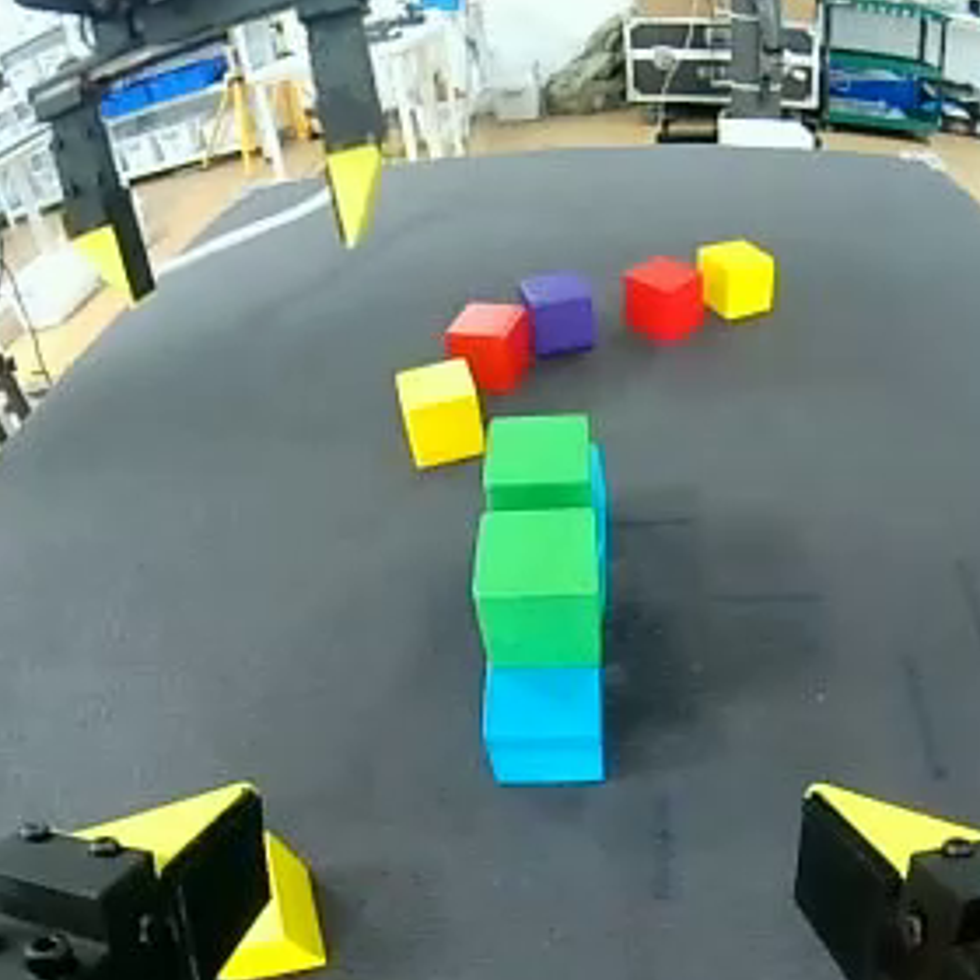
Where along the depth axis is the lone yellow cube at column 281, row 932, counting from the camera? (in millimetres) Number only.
145
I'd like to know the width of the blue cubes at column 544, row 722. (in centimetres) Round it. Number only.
3
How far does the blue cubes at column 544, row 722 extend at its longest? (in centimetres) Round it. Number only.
11
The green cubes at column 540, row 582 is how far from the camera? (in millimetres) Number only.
176
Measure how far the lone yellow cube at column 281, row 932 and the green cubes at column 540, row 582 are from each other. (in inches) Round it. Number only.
4
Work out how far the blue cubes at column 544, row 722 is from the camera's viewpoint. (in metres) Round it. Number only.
0.18
